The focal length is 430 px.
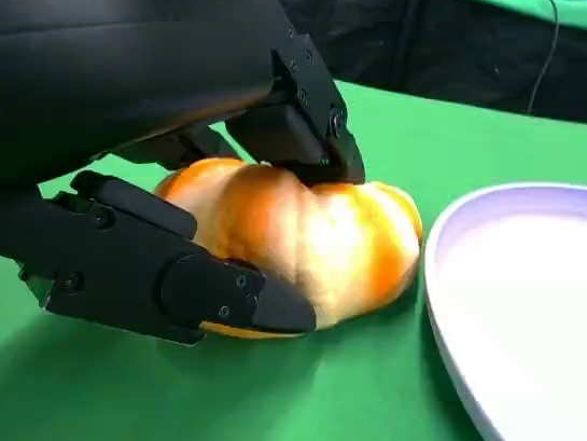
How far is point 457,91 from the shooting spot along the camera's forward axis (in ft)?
2.51

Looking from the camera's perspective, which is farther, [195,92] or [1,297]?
[1,297]

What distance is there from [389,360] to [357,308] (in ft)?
0.07

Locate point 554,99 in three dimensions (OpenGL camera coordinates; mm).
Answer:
(443, 206, -724)

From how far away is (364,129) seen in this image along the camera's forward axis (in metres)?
0.34

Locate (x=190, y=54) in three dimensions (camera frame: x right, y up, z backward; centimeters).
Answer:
(-1.8, 2.8, -7.1)

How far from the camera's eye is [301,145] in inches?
4.93

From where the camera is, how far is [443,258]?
16.9cm

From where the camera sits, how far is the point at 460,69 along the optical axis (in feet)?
2.44

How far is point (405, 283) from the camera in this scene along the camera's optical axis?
0.504 ft

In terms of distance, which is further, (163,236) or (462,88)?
(462,88)

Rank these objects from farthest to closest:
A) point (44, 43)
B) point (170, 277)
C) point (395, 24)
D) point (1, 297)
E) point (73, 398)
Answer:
point (395, 24) > point (1, 297) > point (73, 398) > point (170, 277) > point (44, 43)

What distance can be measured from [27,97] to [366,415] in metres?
0.12

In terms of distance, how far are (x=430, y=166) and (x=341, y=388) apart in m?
0.20

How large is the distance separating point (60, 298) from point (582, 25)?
82.7cm

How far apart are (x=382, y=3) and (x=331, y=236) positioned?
0.72 meters

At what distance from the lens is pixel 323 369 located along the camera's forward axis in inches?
5.46

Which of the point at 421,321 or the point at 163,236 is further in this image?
the point at 421,321

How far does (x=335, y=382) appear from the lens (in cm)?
13.5

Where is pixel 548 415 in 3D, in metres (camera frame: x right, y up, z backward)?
(0.076, -0.058, -0.127)

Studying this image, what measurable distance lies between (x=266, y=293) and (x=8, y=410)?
0.08 m

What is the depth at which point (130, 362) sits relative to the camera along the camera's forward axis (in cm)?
13.3

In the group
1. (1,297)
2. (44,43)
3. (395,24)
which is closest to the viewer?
(44,43)
